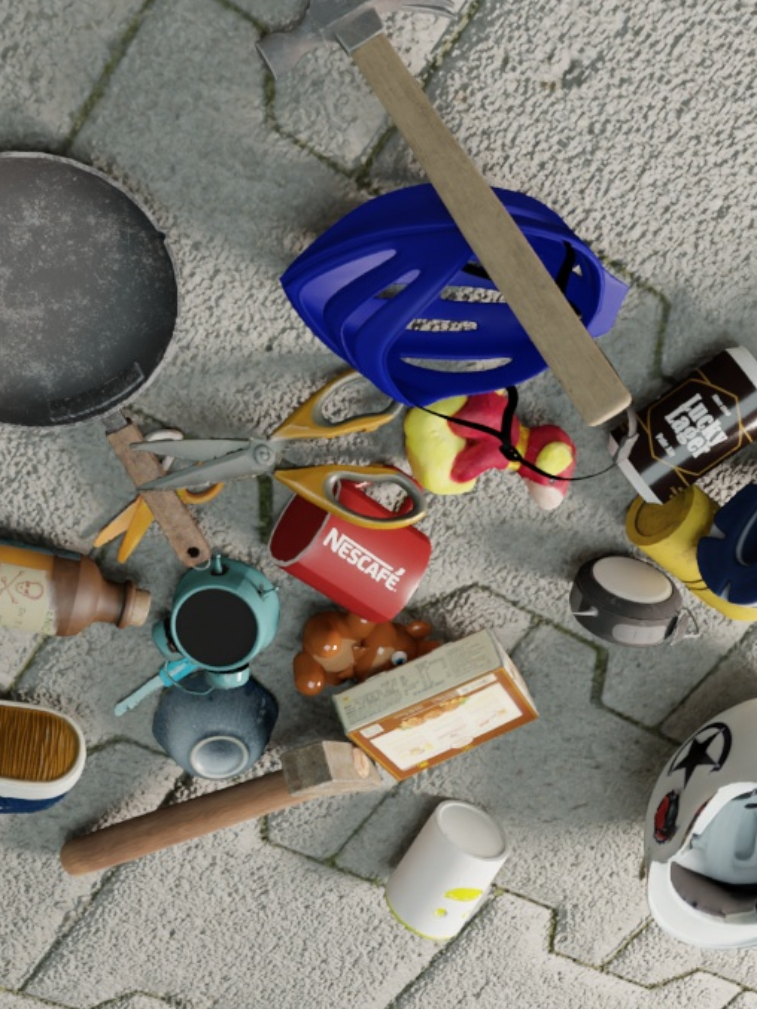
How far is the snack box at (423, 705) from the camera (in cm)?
117.0
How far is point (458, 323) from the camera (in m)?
0.84
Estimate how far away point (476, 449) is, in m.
1.02
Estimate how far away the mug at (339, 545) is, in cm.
107.3
